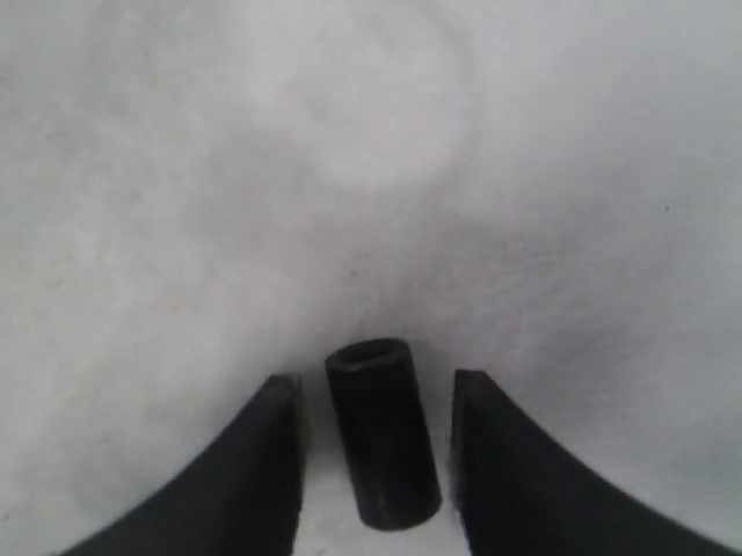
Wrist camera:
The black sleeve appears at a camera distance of five inches.
